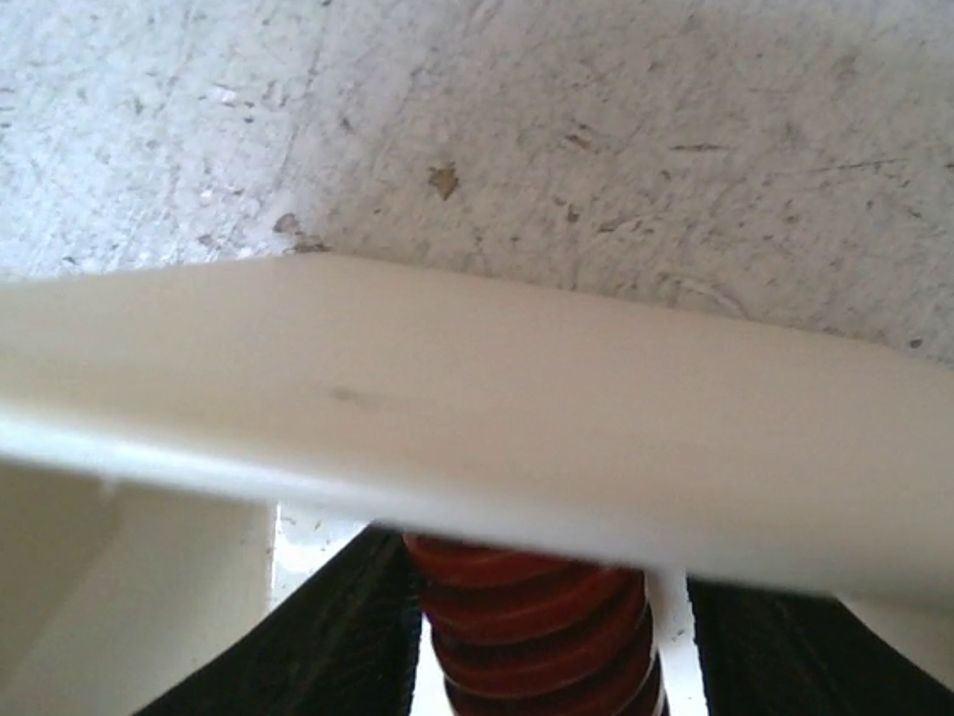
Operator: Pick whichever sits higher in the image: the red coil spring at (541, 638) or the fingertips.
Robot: the fingertips
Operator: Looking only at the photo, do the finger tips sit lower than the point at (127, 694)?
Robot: no
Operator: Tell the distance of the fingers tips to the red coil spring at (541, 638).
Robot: 1.4 centimetres
